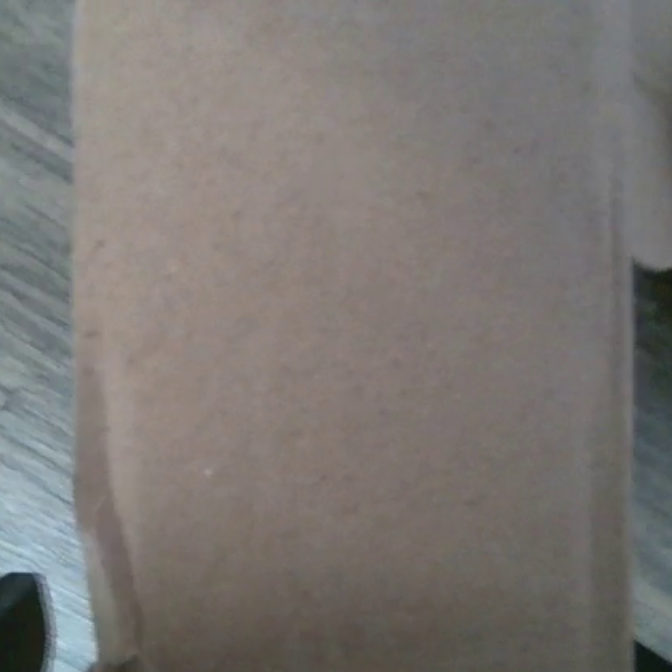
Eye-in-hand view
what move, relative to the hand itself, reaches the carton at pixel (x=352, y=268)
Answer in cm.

right by 0.7, up by 5.8 and back by 1.8

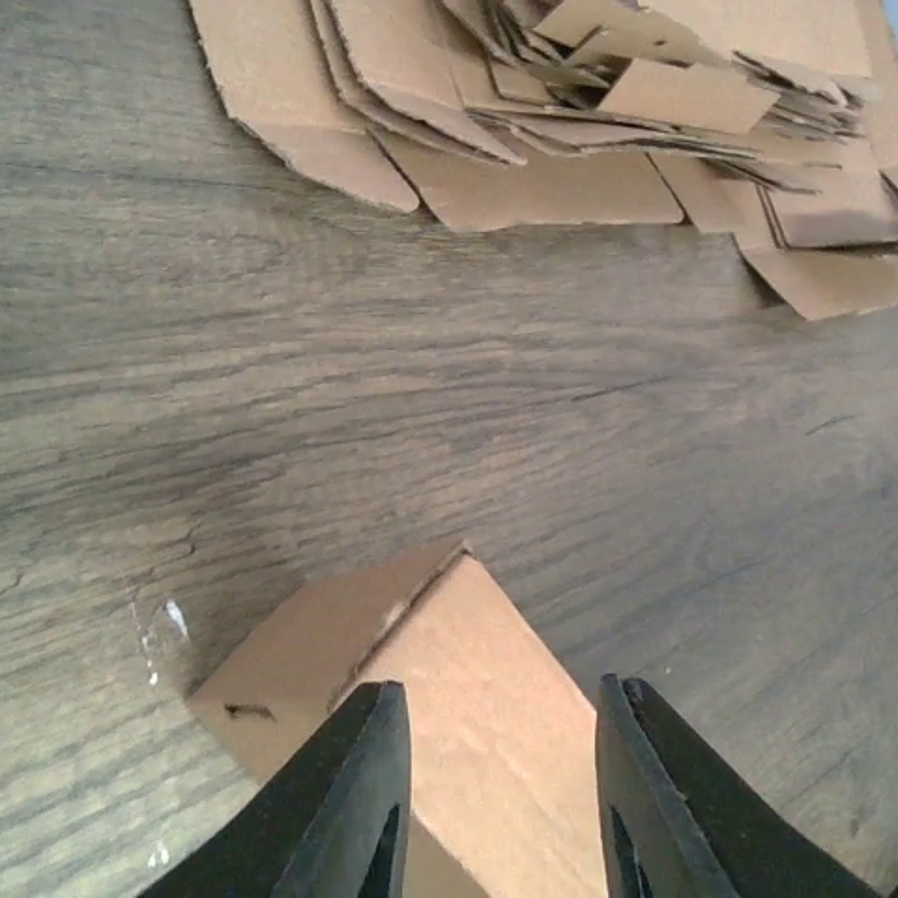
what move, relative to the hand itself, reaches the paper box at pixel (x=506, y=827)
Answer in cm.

right by 0.1, down by 6.9 and forward by 3.8

